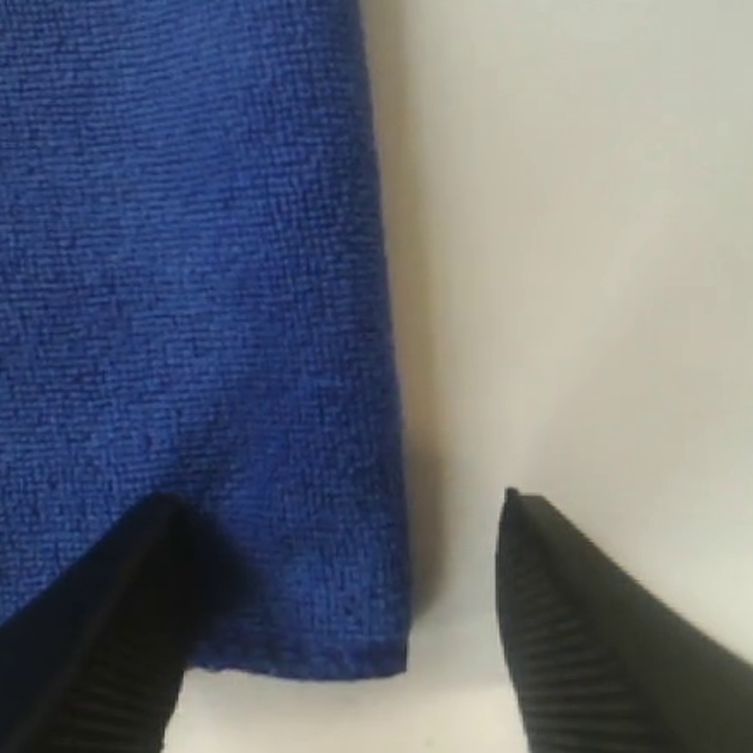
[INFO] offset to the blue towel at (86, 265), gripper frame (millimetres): left 36; up 39; forward 13
